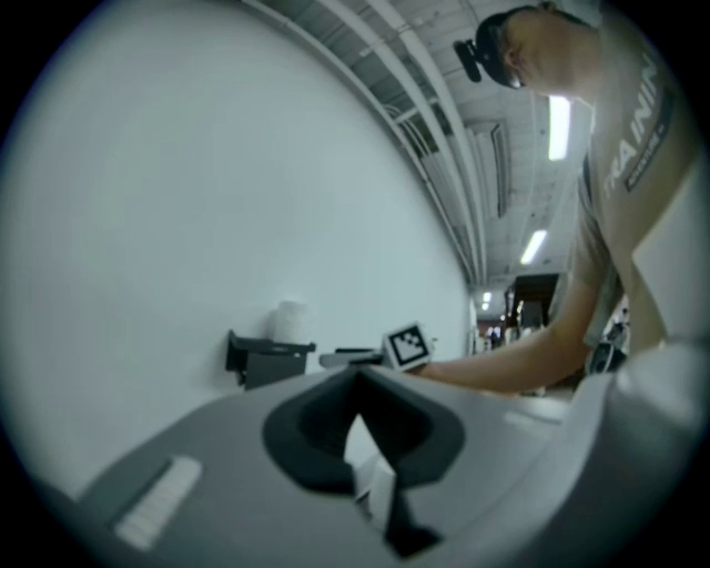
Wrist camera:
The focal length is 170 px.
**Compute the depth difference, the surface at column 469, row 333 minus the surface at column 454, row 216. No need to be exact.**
2.1 m

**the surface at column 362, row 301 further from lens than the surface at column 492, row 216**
no

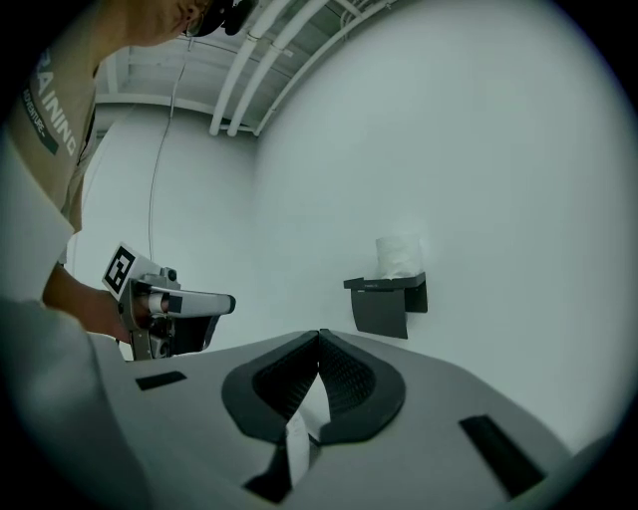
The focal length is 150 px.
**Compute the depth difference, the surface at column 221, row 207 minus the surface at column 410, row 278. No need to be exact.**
0.8 m

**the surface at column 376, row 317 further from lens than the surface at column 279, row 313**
no

